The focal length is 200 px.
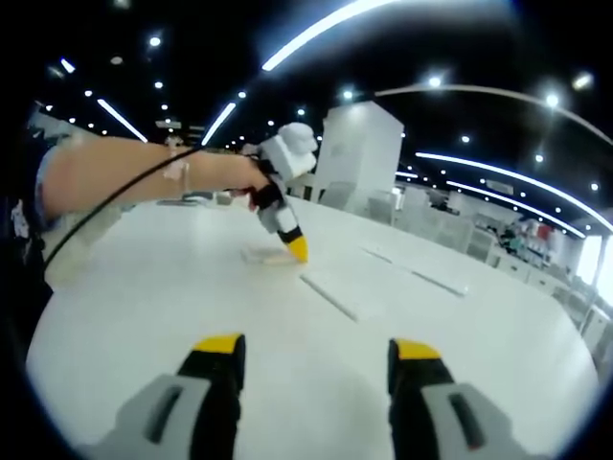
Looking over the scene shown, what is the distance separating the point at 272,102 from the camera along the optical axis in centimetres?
321.1

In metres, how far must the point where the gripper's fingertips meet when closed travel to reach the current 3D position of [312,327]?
0.052

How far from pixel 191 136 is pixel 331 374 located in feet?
20.745

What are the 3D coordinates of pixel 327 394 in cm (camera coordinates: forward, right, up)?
(10.4, 0.9, -9.8)

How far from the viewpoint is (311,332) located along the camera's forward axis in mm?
167

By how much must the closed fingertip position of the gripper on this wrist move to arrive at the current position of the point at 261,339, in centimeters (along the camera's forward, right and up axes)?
(1.8, -5.2, -2.1)

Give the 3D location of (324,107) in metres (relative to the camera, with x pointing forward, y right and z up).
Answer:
(3.240, 0.211, 2.621)

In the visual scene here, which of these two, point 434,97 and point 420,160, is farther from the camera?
point 420,160

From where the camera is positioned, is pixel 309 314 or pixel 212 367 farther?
pixel 309 314

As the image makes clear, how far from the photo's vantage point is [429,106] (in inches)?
89.17

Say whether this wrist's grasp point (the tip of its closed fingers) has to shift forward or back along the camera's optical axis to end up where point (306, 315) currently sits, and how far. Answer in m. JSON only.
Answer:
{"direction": "forward", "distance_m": 0.061}

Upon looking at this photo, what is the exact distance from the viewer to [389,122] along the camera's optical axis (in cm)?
274.3

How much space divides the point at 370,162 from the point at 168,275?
120.35 inches

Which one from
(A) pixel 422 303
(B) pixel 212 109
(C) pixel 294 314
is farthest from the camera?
(B) pixel 212 109

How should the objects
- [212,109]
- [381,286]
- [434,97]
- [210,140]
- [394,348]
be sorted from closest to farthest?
[394,348], [381,286], [434,97], [212,109], [210,140]

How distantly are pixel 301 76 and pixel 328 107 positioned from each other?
1.022 meters

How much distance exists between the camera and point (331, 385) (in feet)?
0.368

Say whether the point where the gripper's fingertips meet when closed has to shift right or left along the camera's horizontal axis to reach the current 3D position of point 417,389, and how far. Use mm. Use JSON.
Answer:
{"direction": "right", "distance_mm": 28}

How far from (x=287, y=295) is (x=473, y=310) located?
28.5 centimetres

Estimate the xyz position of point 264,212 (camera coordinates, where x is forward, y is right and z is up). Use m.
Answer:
(0.280, -0.069, 0.045)

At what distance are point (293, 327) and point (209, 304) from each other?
8.5cm

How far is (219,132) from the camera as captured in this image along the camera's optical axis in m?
4.458

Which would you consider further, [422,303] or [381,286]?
[381,286]

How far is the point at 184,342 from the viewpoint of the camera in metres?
0.117

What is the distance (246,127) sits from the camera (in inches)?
172.83

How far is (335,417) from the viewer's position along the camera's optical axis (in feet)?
0.285

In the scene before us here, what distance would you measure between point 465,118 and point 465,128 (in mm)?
333
